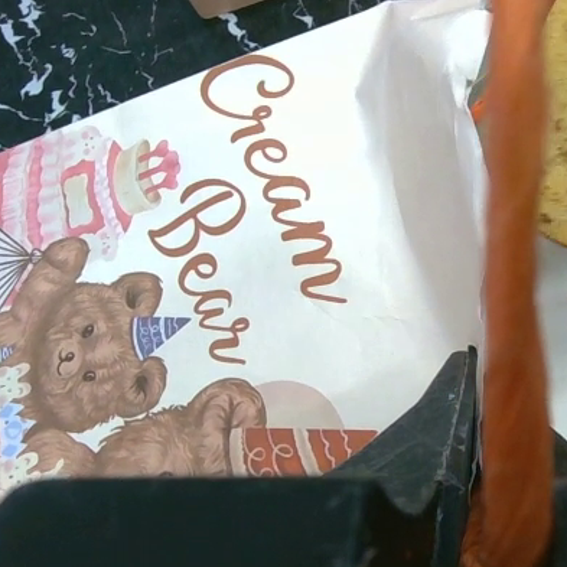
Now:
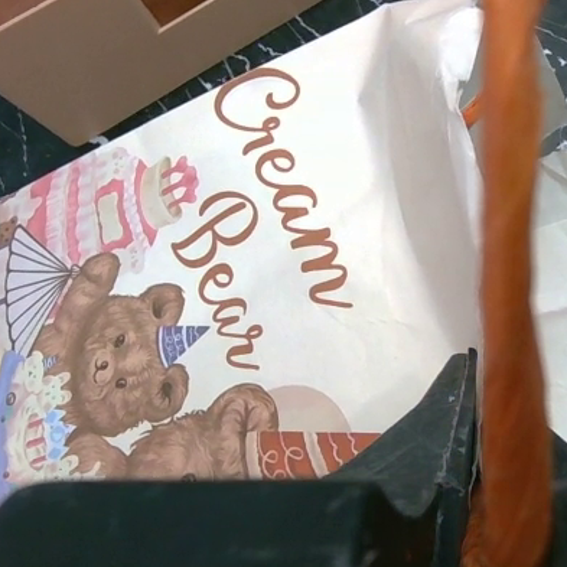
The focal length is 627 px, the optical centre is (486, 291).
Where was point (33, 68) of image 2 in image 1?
out of view
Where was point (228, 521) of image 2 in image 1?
on the gripper
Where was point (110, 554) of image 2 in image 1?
on the gripper
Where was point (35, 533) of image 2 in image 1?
on the gripper
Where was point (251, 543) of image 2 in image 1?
on the gripper
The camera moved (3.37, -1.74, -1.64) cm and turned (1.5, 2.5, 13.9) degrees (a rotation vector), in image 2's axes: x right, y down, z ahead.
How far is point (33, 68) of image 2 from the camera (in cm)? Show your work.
In image 1: out of view, so can't triangulate
Depth by eye ≈ 30.7 cm
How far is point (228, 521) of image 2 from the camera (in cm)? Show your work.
In image 1: it moves with the camera, so can't triangulate
Depth by eye ≈ 3.3 cm
